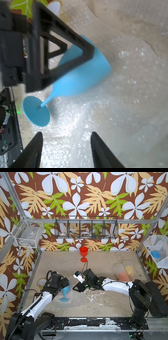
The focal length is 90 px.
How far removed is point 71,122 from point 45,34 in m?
0.178

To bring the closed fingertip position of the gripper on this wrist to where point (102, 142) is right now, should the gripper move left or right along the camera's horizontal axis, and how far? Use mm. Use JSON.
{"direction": "right", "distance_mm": 33}

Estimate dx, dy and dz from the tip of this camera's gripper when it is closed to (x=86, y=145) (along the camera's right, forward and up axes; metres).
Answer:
(0.021, 0.092, -0.060)

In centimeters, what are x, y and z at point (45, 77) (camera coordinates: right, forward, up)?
(-3.6, 8.3, 0.6)

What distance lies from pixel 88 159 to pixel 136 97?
0.134 meters

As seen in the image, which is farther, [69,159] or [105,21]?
[105,21]

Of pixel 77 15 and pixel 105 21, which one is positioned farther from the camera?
pixel 77 15

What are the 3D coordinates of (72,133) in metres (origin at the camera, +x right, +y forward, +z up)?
(-0.025, 0.199, -0.097)

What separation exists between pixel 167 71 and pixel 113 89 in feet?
0.273

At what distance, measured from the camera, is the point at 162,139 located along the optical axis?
0.526 ft

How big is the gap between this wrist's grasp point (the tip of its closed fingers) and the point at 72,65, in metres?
0.071

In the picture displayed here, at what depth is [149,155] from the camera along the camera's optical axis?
15.9 centimetres

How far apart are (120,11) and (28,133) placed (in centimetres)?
37.1

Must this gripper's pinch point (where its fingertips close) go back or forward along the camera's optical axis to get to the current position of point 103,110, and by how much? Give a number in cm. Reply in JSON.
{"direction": "forward", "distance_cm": 10.1}

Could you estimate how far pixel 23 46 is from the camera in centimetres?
7.2

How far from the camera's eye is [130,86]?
19.2cm

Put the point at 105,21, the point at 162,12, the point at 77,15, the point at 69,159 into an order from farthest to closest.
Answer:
the point at 77,15
the point at 105,21
the point at 162,12
the point at 69,159

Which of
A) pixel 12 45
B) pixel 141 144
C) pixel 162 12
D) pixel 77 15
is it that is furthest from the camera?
pixel 77 15

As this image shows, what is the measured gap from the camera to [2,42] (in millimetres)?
63

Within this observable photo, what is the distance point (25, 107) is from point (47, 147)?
107 millimetres

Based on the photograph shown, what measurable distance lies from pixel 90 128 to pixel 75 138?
3.8 cm

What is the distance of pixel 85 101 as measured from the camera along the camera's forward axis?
0.689 ft

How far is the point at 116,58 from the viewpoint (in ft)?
0.705

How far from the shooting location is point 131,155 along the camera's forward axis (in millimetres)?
164

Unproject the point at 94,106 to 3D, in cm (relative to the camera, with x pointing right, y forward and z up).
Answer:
(2.0, 20.1, -4.3)

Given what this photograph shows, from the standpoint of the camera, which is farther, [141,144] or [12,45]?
[141,144]

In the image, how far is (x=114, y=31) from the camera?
0.771ft
